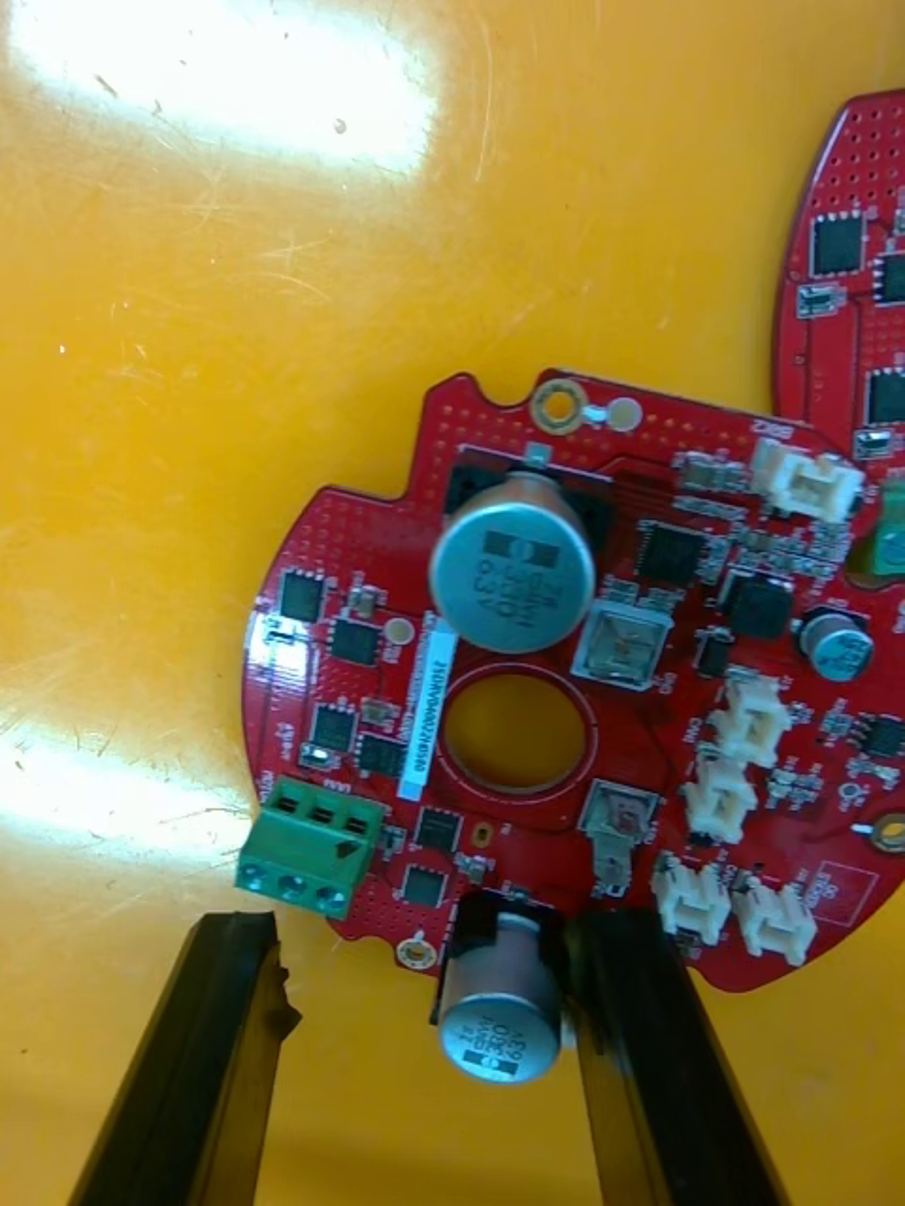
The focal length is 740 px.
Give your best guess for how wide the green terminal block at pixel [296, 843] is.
about 1.7 cm
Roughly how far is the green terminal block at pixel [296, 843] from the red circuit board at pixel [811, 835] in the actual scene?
about 7.0 cm
